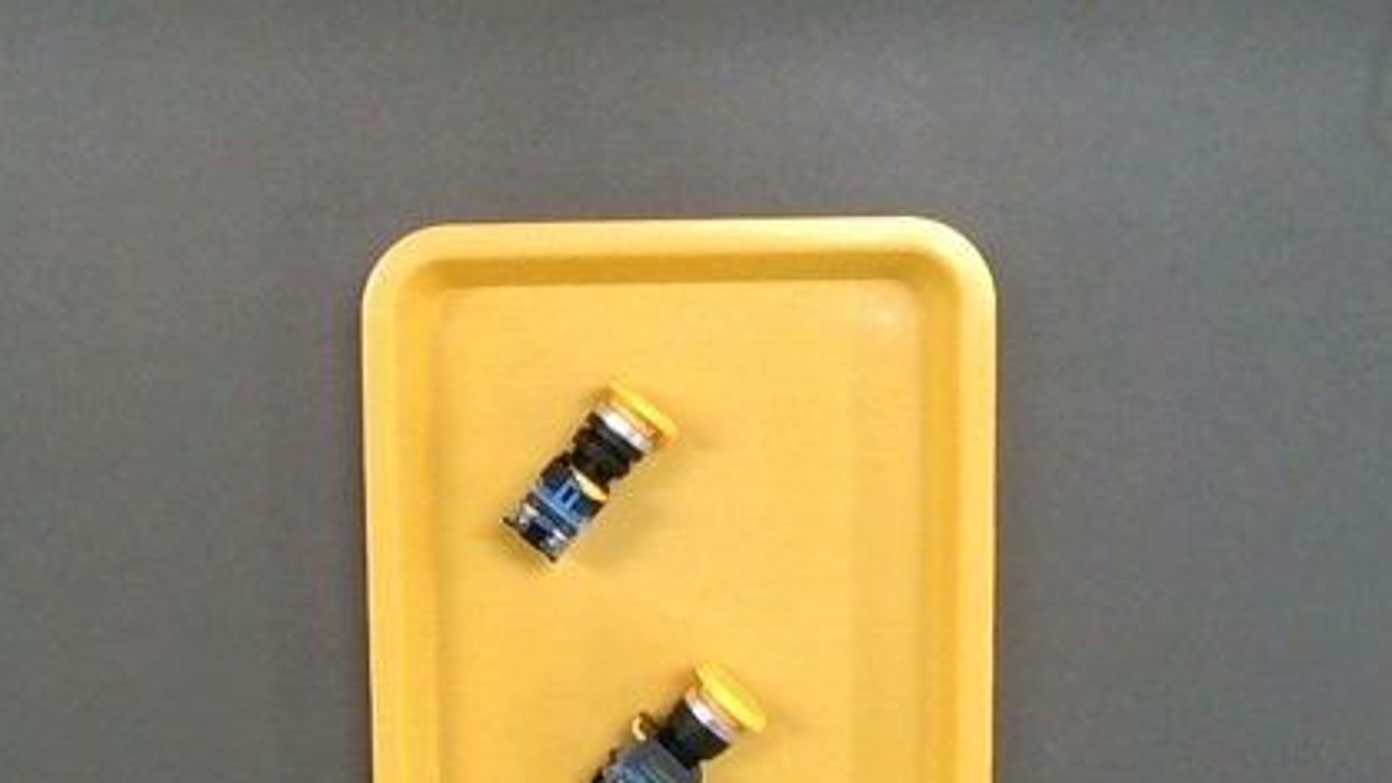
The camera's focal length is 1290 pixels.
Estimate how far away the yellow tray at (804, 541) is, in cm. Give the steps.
Actual span: about 26.7 cm
Opposite edges: (371, 606), (990, 606)
Span in pixels = 990 - 371 = 619 px
Distance = focal length * actual span / span in pixels = 1290 * 26.7 / 619 = 55.6 cm
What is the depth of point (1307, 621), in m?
0.560
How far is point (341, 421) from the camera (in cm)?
57.9
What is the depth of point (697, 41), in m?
0.557
